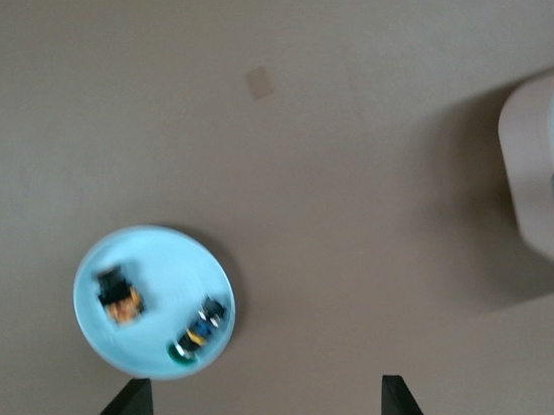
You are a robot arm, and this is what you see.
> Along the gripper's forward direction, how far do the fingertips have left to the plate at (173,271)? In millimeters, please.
290 millimeters.
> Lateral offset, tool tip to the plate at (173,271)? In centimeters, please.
13.0 centimeters to the left.
